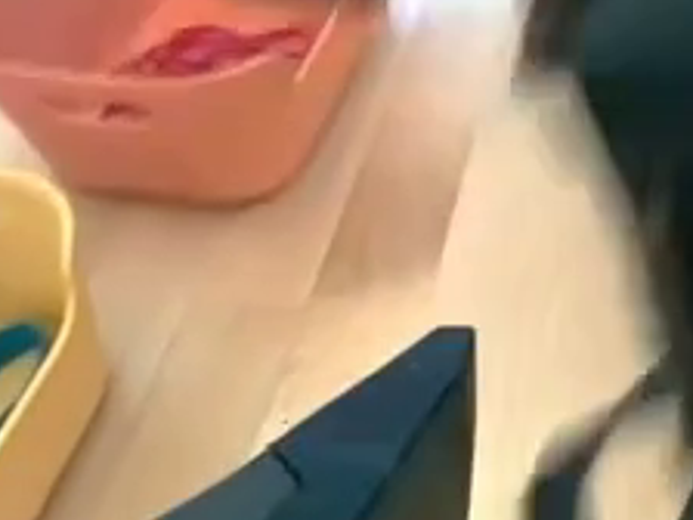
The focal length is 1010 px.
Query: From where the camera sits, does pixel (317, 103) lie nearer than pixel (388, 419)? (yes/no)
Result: No.
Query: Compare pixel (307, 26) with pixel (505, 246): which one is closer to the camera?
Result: Pixel (505, 246).
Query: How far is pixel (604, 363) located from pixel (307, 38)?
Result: Roughly 243 mm.
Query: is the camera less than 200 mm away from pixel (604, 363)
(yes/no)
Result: No.
